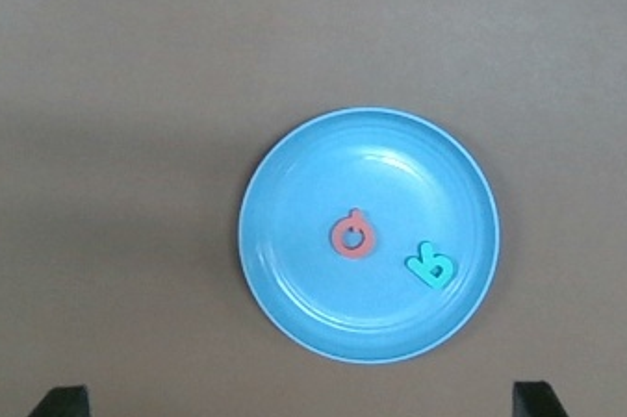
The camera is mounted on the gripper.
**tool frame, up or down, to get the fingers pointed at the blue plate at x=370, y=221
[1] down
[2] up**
1

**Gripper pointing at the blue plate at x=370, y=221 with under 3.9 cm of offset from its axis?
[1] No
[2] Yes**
1

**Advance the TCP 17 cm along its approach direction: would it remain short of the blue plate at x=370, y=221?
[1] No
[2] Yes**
2

